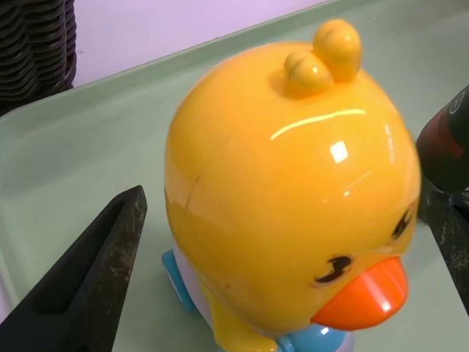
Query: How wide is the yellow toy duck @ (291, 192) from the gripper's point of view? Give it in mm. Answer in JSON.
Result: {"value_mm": 47}
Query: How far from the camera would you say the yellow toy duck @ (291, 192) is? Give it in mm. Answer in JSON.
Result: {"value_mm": 57}
